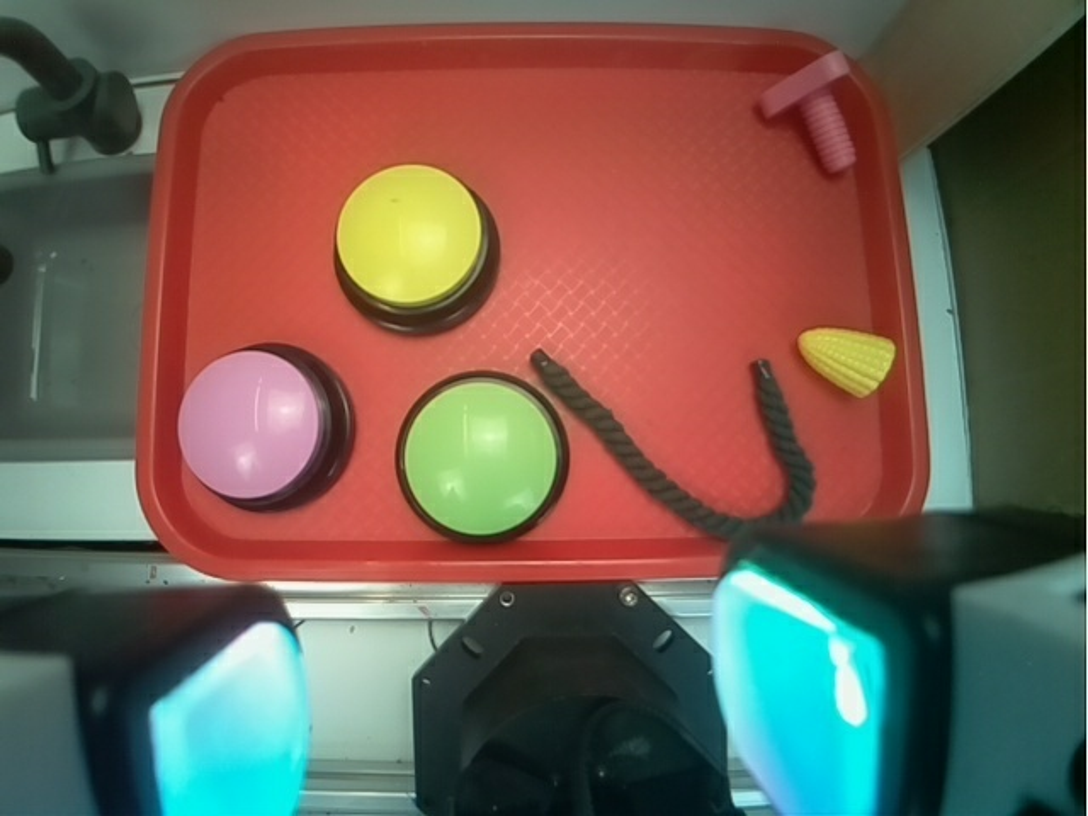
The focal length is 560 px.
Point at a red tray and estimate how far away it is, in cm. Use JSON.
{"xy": [677, 233], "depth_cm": 30.3}
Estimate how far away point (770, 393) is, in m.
0.291
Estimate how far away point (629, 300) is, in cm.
29.9
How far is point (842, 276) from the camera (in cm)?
30.4
